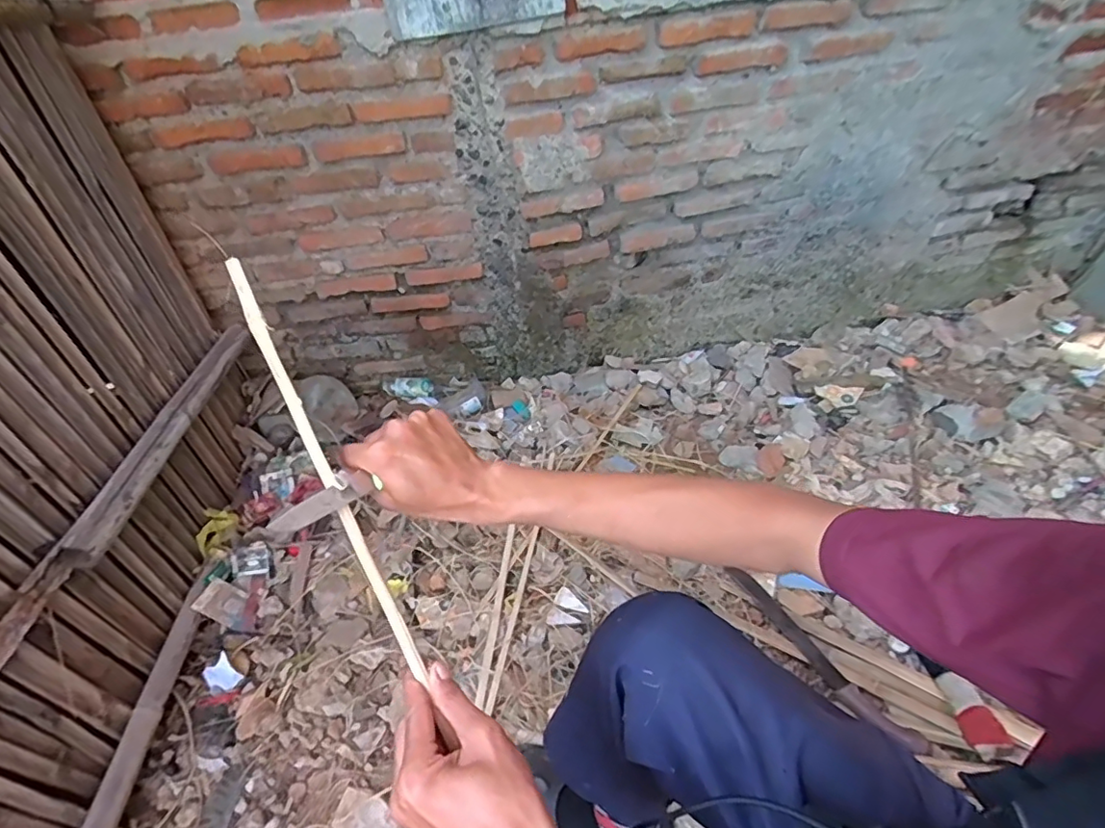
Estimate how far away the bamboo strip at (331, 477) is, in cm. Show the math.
Edges: (228, 258), (423, 683)
Actual size ~ 36.9 cm
Size in the image = sqrt((423 - 228)**2 + (683 - 258)**2) = 468 px
Focal length ~ 550 px
Distance from the camera = focal length * actual size / size in the image = 550 * 36.9 / 468 = 43.4 cm
